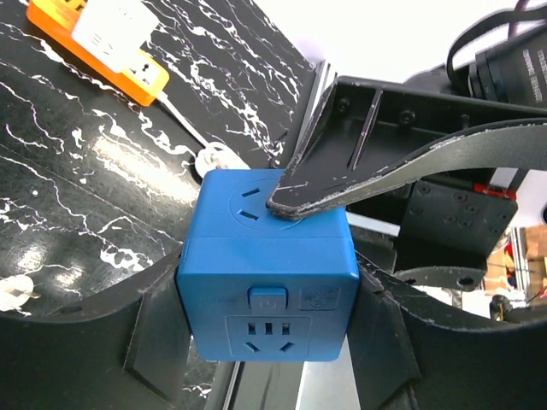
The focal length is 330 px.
Please verify whether the lens is less than 5 cm from point (145, 327). (yes/no)
Answer:
no
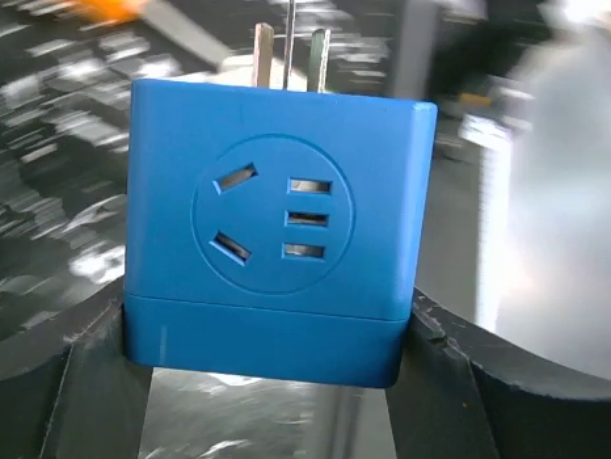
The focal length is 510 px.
Please verify whether the lens is less than 16 cm from point (157, 109). (yes/no)
Answer:
yes
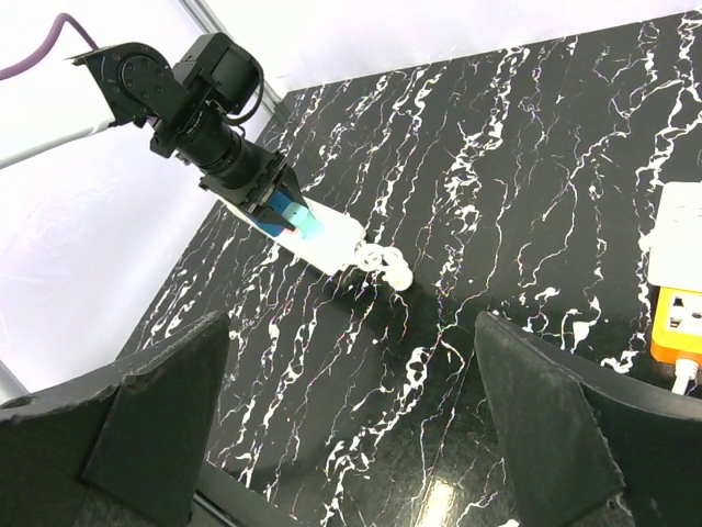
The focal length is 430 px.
Please verify whether the lens is less than 30 cm from point (432, 313). (yes/no)
Answer:
no
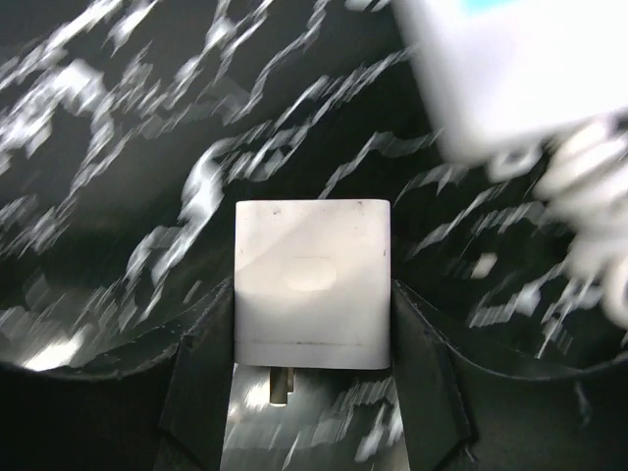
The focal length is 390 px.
Please verify whether the lens is less than 10 cm from point (83, 220). (yes/no)
Answer:
no
